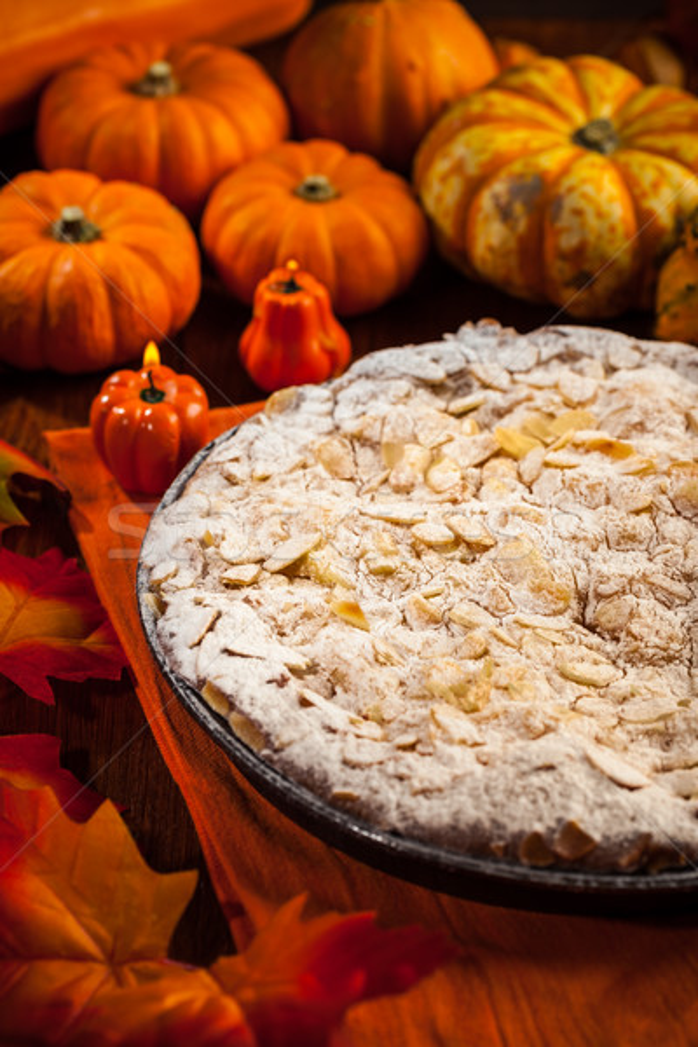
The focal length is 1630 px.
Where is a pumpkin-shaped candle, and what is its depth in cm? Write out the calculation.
Pixel: (149, 424)
Edges: (135, 491), (156, 346)
Span in the image = √((156 - 135)² + (491 - 346)²) = 147 px
True span ≈ 4.5 cm
Depth = focal length · true span / span in the image = 1630 · 4.5 / 147 = 49.9 cm
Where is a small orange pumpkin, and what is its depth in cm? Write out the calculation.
Pixel: (161, 117)
Edges: (39, 121), (287, 114)
Span in the image = √((287 - 39)² + (121 - 114)²) = 248 px
True span ≈ 9.5 cm
Depth = focal length · true span / span in the image = 1630 · 9.5 / 248 = 62.4 cm
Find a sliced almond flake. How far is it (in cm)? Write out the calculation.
Pixel: (616, 768)
Edges: (585, 751), (650, 784)
Span in the image = √((650 - 585)² + (784 - 751)²) = 73 px
True span ≈ 1.7 cm
Depth = focal length · true span / span in the image = 1630 · 1.7 / 73 = 38.0 cm
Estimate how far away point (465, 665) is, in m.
0.40
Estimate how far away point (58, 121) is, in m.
0.63
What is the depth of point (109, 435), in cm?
49.9
